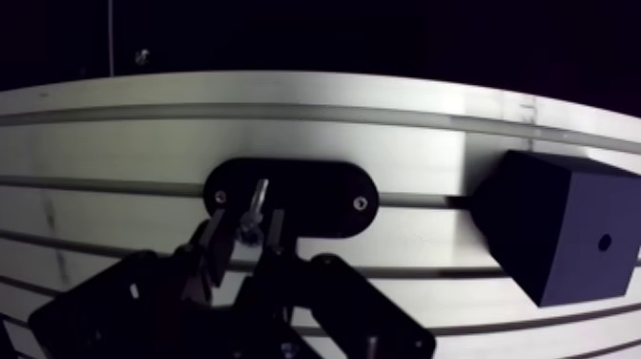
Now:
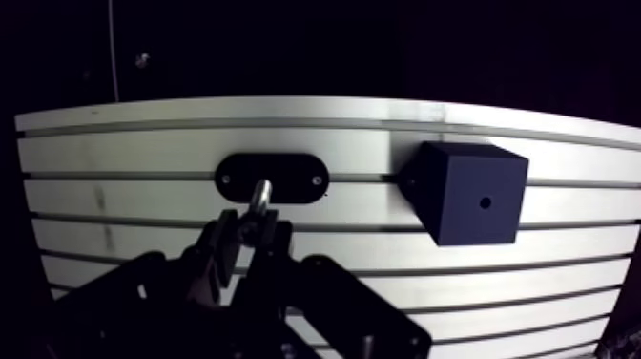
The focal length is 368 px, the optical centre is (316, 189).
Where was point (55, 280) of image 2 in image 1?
[6, 311]
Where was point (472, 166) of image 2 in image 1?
[596, 188]
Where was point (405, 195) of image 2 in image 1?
[480, 226]
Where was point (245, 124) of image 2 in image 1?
[252, 114]
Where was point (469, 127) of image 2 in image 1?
[561, 133]
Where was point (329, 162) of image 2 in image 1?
[377, 176]
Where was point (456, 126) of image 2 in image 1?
[545, 131]
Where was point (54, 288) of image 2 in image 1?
[6, 320]
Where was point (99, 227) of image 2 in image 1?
[51, 252]
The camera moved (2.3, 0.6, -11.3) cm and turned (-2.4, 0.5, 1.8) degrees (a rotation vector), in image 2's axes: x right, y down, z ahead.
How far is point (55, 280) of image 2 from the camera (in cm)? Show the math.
In image 1: (6, 311)
Lens distortion: too large to triangulate
Depth by eye ~ 37.4 cm
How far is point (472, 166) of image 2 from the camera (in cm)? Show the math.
In image 1: (596, 188)
Lens distortion: too large to triangulate
Depth by eye ~ 26.1 cm
